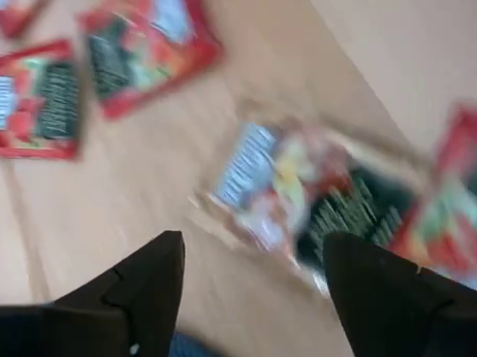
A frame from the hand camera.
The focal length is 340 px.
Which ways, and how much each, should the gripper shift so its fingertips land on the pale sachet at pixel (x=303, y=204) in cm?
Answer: right by 2.0 cm, up by 0.2 cm and forward by 2.1 cm
